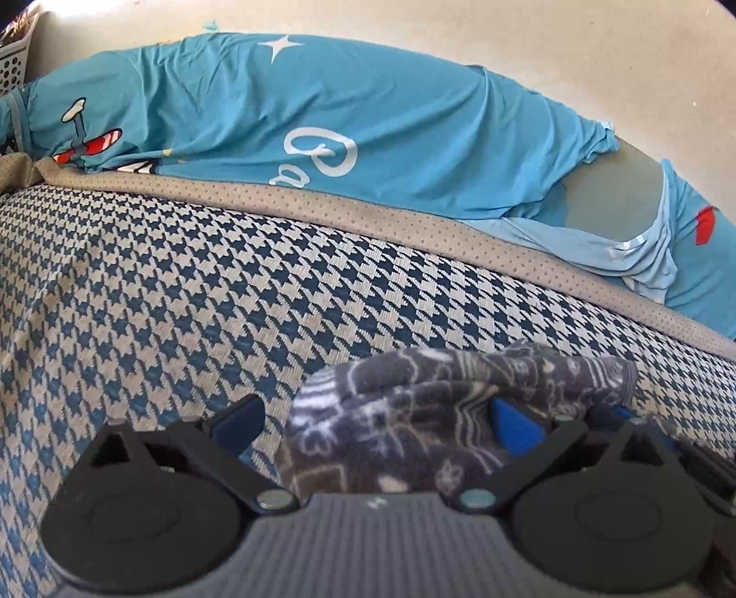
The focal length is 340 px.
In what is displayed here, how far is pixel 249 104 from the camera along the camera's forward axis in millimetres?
276

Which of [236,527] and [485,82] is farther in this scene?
[485,82]

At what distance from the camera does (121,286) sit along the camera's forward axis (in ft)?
0.718

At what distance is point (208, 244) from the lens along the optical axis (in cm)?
26.6

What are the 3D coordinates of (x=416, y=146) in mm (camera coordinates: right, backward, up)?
(39, -294, 160)

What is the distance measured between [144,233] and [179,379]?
0.550ft

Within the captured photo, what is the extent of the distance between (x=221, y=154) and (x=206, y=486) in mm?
343

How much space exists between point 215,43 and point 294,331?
1.095 ft

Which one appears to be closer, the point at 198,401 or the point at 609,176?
the point at 198,401

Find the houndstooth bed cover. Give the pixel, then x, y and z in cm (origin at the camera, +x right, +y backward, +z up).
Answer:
(229, 285), at (-11.0, -24.1, 2.3)

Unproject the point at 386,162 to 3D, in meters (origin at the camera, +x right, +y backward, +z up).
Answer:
(0.010, -0.305, 0.148)

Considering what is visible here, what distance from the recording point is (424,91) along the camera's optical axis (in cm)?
27.0

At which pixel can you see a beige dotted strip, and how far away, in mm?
[322,206], 307 mm

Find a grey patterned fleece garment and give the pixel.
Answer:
(413, 415)

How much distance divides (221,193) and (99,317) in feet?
0.572

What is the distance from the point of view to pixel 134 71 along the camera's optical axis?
10.05 inches

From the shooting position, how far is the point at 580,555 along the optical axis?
41 millimetres

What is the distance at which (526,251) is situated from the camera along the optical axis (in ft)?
1.015

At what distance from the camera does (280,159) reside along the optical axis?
30.4 centimetres

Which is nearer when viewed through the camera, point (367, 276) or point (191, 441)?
point (191, 441)
